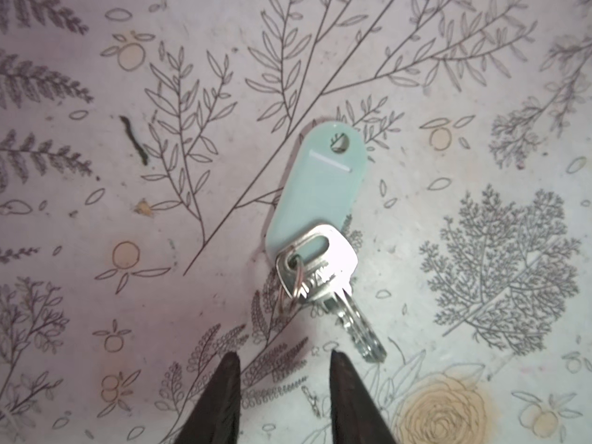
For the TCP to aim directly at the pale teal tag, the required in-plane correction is 0.5 in right and 1.7 in up.
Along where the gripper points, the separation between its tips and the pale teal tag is 1.3 in.
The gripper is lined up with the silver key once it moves 0.4 in right and 0.5 in up.
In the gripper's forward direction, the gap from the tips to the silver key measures 0.8 in.
